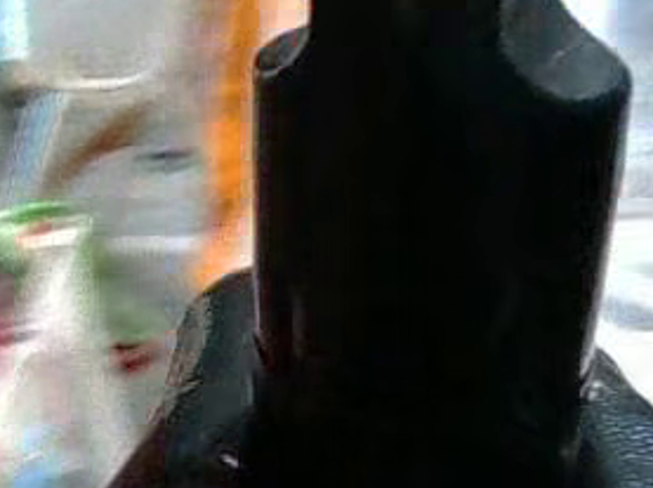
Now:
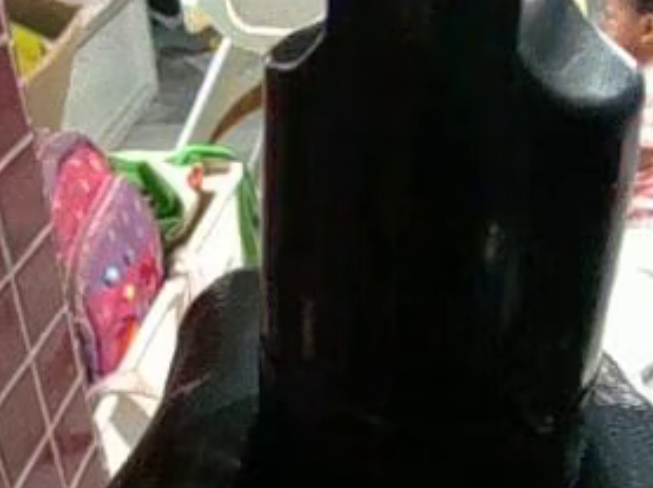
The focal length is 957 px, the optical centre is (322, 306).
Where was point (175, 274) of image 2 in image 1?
[23, 335]
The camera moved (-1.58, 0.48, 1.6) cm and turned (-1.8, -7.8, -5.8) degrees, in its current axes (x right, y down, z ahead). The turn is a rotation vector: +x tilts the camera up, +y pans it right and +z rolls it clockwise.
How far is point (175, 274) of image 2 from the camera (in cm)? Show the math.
Match in image 1: (23, 335)
Lens distortion: small
With the camera's turn undone = (23, 335) rotated by (1.8, 7.8, 5.8) degrees = (161, 282)
Disparity in x = 161 - 175 = -14 px
Pixels from centre = 161 - 322 = -161 px
Depth = (focal length × move right - pixels from centre × move ahead) / disparity = (957 × (-1.58) - (-161) × 1.6) / (-14) = (-1512.06 - (-257.6)) / (-14) = -1254.46 / (-14) = 89.6 cm
